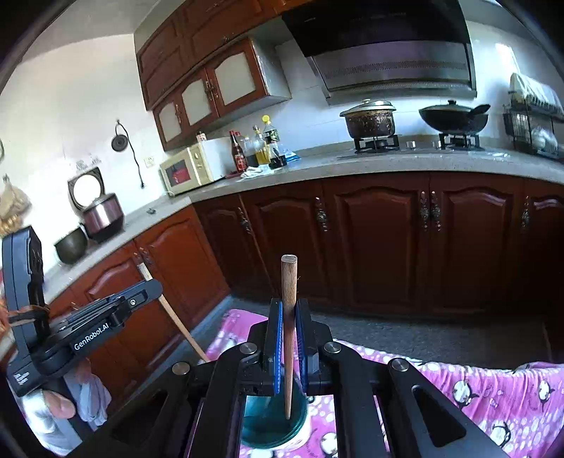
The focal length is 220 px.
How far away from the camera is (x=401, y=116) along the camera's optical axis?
894 millimetres

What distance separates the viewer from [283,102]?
3.801 feet

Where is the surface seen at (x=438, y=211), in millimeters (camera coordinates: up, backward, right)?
(135, -610, 536)

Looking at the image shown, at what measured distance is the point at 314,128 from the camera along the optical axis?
1.178 meters

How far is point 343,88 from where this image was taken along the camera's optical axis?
0.917m

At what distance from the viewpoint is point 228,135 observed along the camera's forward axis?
4.775 ft

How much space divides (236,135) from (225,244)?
26.64 inches

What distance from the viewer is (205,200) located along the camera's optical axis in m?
1.132

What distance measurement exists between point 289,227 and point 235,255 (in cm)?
44.7

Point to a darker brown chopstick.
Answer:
(289, 335)

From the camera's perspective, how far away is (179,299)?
3.738ft

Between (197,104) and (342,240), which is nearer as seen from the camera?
(342,240)

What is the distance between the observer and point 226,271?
4.575ft

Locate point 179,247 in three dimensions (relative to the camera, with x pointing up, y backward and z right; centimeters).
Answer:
(1.7, -113.3, -59.3)

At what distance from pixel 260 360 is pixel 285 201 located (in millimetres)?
858

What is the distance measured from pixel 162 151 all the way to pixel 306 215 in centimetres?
140.5

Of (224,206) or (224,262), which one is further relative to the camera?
(224,262)

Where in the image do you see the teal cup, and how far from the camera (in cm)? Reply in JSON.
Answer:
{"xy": [271, 430], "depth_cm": 21.1}

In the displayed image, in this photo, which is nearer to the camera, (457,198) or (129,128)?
(457,198)
